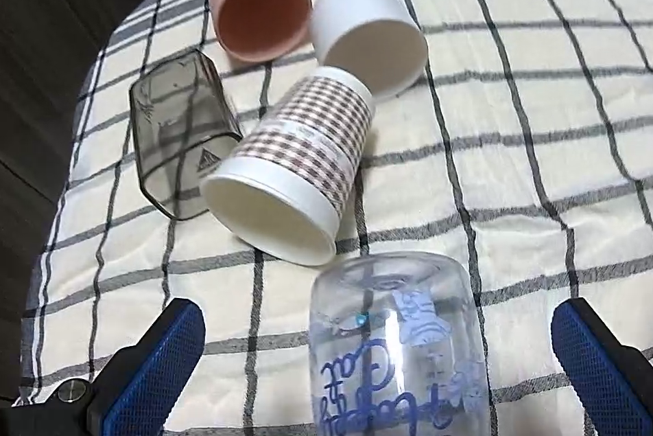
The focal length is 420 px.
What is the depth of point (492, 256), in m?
0.22
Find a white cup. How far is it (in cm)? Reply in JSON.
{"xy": [365, 33], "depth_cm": 23.2}
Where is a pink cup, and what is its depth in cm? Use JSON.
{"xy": [258, 6], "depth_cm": 30.3}
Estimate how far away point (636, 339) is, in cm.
18.3
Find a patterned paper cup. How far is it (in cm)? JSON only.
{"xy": [281, 191], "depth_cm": 17.5}
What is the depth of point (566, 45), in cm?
29.0
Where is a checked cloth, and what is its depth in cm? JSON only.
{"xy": [571, 145], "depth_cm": 24.7}
